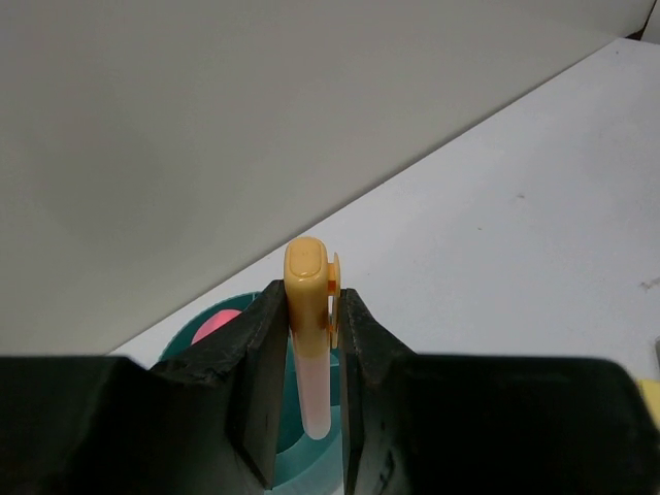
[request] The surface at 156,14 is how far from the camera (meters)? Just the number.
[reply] 0.28
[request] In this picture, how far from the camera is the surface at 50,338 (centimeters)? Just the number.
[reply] 37
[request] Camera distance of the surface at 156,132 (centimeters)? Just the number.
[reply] 33
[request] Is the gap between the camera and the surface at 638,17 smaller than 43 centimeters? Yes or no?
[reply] no
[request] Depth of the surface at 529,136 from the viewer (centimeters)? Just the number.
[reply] 59
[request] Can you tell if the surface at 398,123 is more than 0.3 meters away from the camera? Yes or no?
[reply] yes
